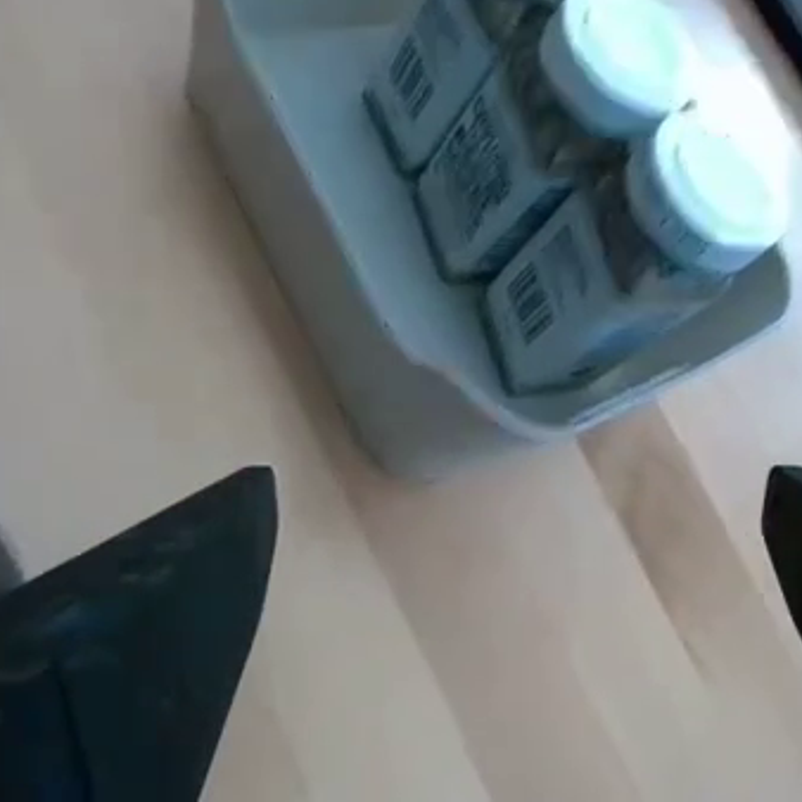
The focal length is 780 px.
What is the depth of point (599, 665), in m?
0.262
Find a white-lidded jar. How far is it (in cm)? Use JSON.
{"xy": [584, 93], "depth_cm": 20.5}
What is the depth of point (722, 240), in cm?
19.7
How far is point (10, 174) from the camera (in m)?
0.238
